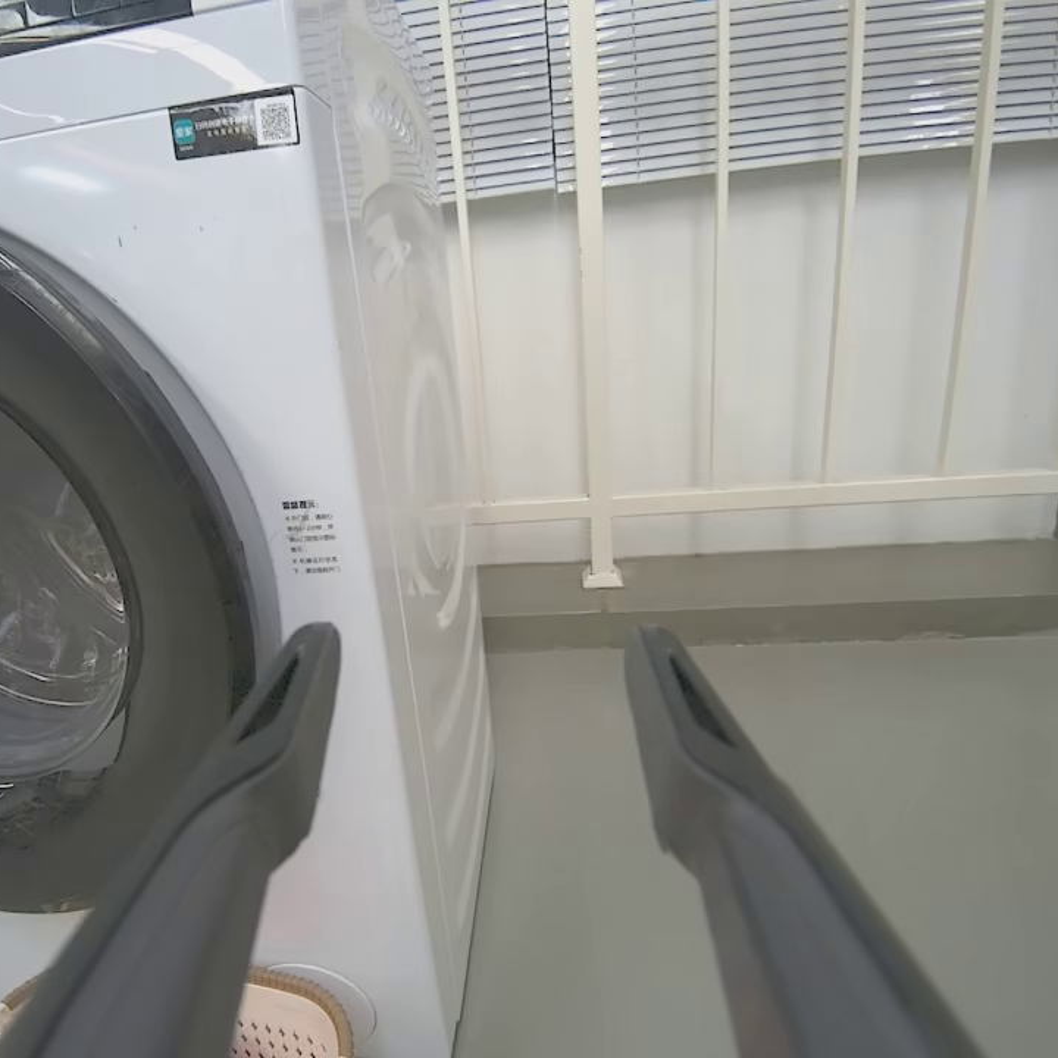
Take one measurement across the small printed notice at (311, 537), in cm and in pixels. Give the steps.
Actual size ≈ 4.5 cm
Endpoints: (309, 500), (314, 574)
Apparent size = √((314 - 309)² + (574 - 500)²) = 74 px
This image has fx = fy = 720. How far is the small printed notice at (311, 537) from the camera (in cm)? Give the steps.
Distance = focal length × actual size / apparent size = 720 × 4.5 / 74 = 43.8 cm
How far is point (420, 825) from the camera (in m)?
0.501
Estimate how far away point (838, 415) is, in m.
1.185
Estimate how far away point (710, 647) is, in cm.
117.7
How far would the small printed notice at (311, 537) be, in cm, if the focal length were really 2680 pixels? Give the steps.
Distance = focal length × actual size / apparent size = 2680 × 4.5 / 74 = 163.0 cm
